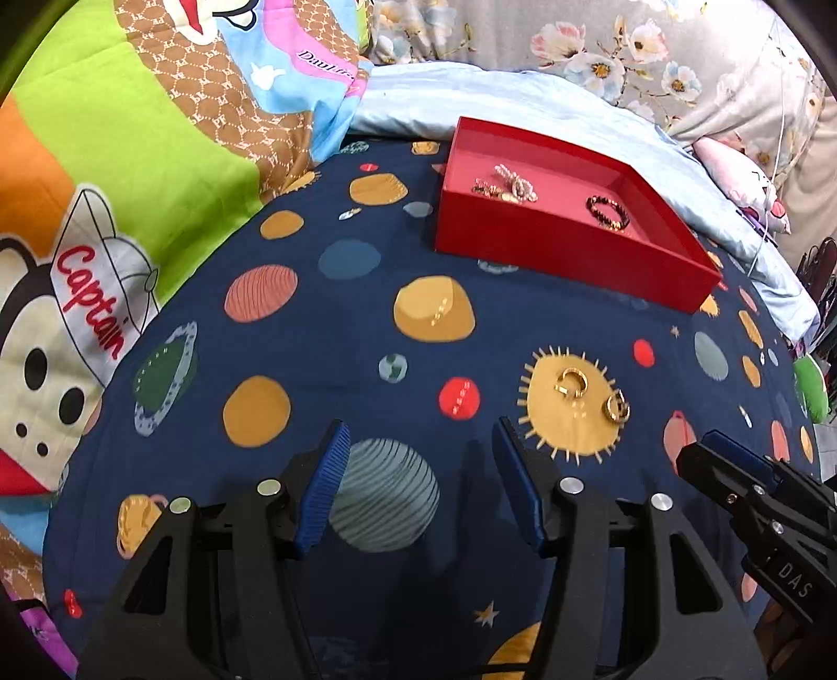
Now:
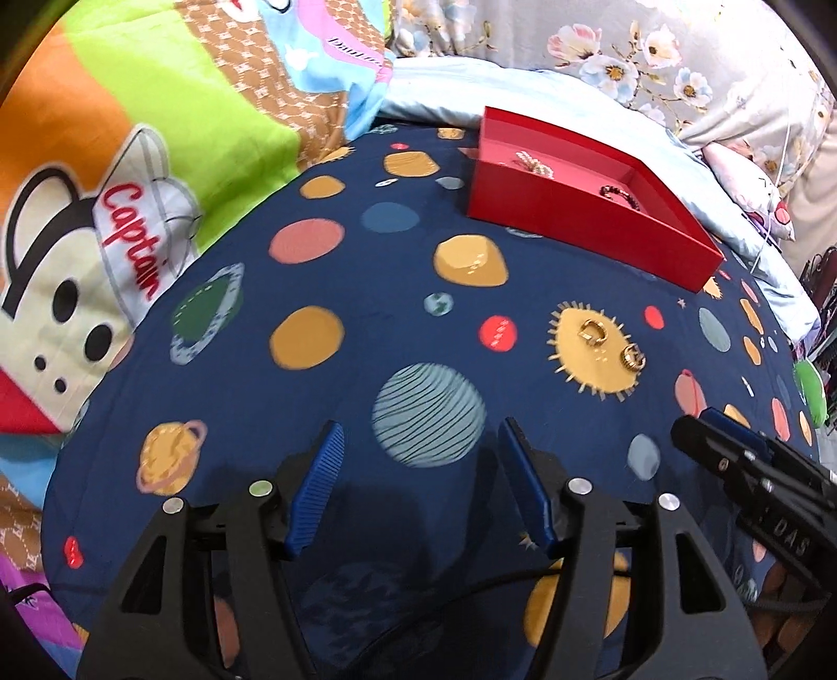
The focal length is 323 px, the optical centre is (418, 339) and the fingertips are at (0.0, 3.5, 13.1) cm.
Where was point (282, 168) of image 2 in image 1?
[244, 203]
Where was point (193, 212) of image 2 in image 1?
[147, 267]
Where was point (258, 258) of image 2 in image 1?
[213, 314]
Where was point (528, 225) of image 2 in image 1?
[503, 256]
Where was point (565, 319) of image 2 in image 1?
[539, 371]
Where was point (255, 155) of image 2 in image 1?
[209, 196]
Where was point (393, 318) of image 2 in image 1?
[344, 388]
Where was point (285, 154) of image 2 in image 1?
[244, 189]
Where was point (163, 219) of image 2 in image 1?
[118, 278]
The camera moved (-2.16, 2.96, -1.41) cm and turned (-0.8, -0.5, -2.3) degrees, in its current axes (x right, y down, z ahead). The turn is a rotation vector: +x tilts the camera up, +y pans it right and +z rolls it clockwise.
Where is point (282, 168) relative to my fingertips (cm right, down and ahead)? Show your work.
In image 1: (244, 203)
Lens distortion: too large to triangulate
Depth ≈ 24.5 cm
Right of the camera ≈ -12.5 cm
Down from the camera ≈ -15.6 cm
Offset = (right, down, depth) - fingertips = (-12.5, -15.6, 24.5) - (0.0, 3.5, 13.1) = (-12.5, -19.1, 11.4) cm
If I closed now, would that point be between the fingertips? no
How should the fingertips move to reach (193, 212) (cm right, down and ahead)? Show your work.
In image 1: (147, 267)
Lens distortion: too large to triangulate
Depth ≈ 16.6 cm
Right of the camera ≈ -15.3 cm
Down from the camera ≈ -8.6 cm
Offset = (right, down, depth) - fingertips = (-15.3, -8.6, 16.6) - (0.0, 3.5, 13.1) = (-15.3, -12.1, 3.5) cm
If I closed now, would that point be between the fingertips? no
